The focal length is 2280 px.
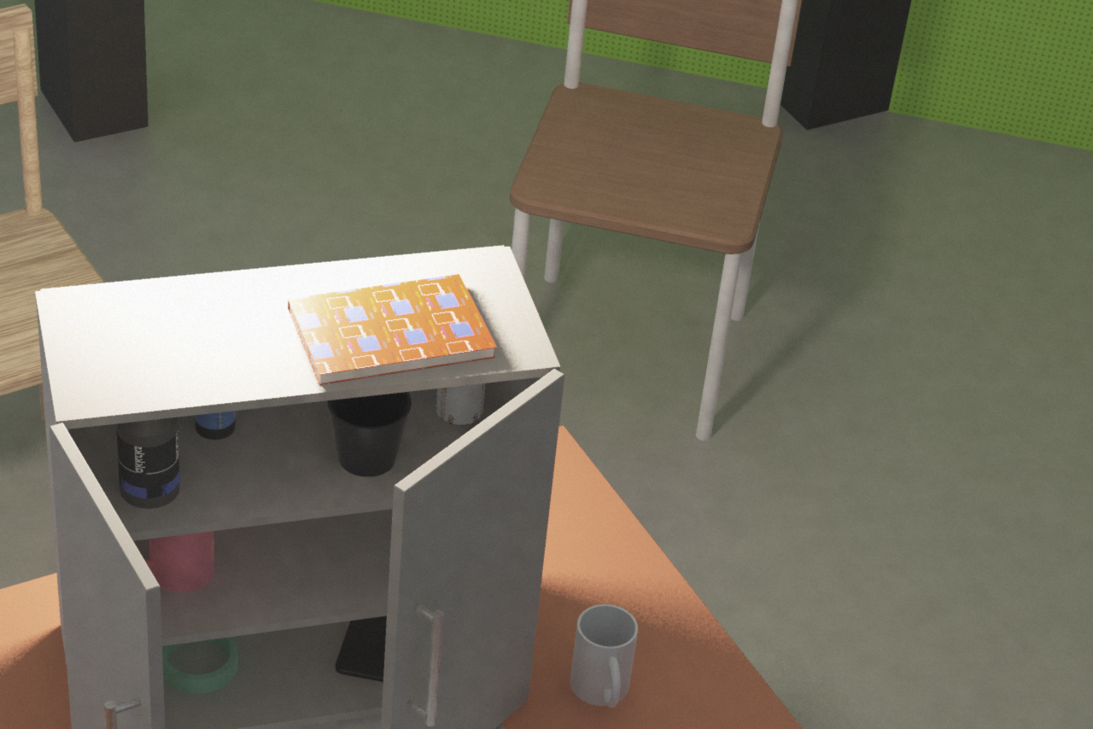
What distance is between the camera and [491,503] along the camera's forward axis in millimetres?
2384

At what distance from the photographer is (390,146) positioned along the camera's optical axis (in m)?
4.913

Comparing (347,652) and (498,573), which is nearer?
(498,573)

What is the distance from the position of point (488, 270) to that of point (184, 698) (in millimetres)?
621

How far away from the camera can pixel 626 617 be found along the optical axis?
2.695m

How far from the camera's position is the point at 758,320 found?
454.4 cm

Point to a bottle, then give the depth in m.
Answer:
(149,462), 2.370 m

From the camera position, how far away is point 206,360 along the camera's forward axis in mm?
2352

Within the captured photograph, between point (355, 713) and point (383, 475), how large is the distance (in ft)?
1.100

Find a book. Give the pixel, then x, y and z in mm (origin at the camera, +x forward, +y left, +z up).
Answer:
(390, 329), at (2394, 164, 37)

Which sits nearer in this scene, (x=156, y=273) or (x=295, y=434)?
(x=295, y=434)

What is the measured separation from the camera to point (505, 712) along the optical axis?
2.664 meters

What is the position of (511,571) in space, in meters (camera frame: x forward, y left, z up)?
(2.500, 0.038, -0.227)

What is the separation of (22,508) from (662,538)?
111.8cm

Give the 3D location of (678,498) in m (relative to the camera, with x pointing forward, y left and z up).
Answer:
(4.115, -0.238, -0.243)

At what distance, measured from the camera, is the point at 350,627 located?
2.742 meters

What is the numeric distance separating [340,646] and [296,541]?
173mm

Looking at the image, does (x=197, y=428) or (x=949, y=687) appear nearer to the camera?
(x=197, y=428)

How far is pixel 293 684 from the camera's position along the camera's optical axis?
8.778 ft
